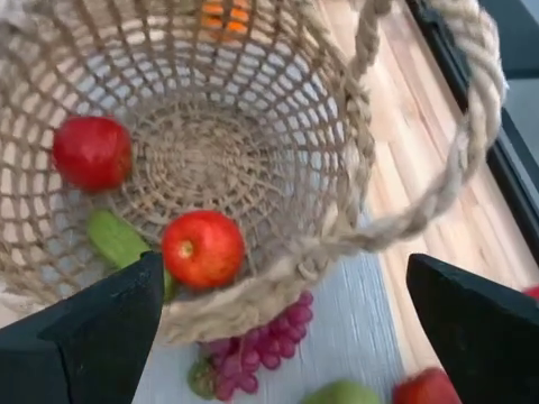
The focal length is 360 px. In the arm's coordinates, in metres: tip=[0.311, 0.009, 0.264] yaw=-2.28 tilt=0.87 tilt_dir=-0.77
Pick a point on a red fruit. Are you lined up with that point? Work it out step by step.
Red fruit: pixel (92, 153)
Going straight down, the gripper lands at: (248, 356)
Offset right in the image ~ -0.155 m
Offset up in the image ~ 0.173 m
Image right, in the arm's axes = (cos(yaw), sin(yaw)) = (cos(-2.28), sin(-2.28)) = (-0.651, -0.759)
Image up, in the arm's axes = (-sin(yaw), cos(yaw)) = (0.759, -0.651)
Move = offset right * image right + offset up * image up = -0.155 * (-0.651, -0.759) + 0.173 * (0.759, -0.651) = (0.232, 0.005) m
Goal = tip + move = (0.311, 0.009) + (0.232, 0.005) = (0.543, 0.014) m
Length of the move = sqrt(0.232**2 + 0.005**2) = 0.232 m
Lined up (within 0.02 m)? 0.232 >= 0.02, so no
